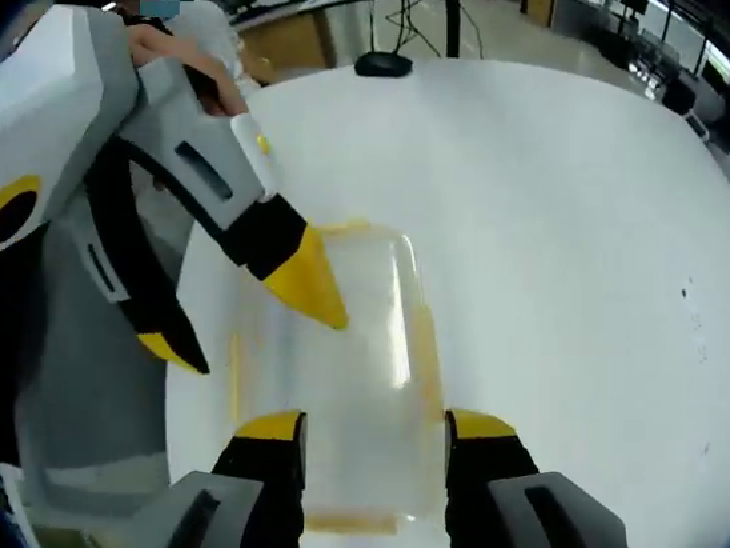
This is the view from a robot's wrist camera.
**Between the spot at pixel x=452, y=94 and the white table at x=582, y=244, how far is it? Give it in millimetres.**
282 mm.

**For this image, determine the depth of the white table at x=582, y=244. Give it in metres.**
0.219 m.

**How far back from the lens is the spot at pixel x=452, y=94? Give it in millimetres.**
344 mm.

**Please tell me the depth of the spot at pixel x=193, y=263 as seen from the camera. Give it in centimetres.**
28.2 cm.

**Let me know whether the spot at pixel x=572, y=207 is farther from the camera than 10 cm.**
Yep.

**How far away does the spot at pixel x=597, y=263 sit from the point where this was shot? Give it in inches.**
8.2 in.

